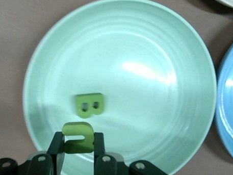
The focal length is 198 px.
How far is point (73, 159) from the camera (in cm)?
21.0
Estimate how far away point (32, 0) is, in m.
0.203
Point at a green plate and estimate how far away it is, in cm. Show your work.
Location: (140, 27)
Opposite edges: (29, 63), (215, 97)
Size in pixels = sqrt((215 - 29)^2 + (97 - 63)^2) = 189 px
Real size ≈ 19.2 cm
Distance from the camera = focal length * real size / size in pixels = 198 * 19.2 / 189 = 20.1 cm
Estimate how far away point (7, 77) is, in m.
0.207
